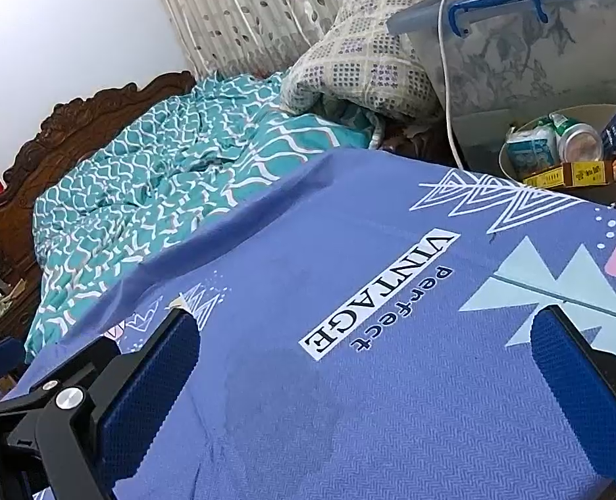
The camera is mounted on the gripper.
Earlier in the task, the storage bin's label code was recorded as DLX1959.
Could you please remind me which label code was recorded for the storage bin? The label code recorded for the storage bin was DLX1959.
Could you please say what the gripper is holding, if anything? The gripper doesn't appear to be holding anything, as the space between its jaws is open.
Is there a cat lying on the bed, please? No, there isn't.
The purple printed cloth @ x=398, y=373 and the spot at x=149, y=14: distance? 105.8 inches
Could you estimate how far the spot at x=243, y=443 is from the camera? 11.1 inches
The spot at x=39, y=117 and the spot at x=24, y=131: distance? 4.9 inches
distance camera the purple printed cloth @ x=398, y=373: 10.6 inches
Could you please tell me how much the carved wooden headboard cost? I'm sorry, but the photo can't tell me what the headboard cost.
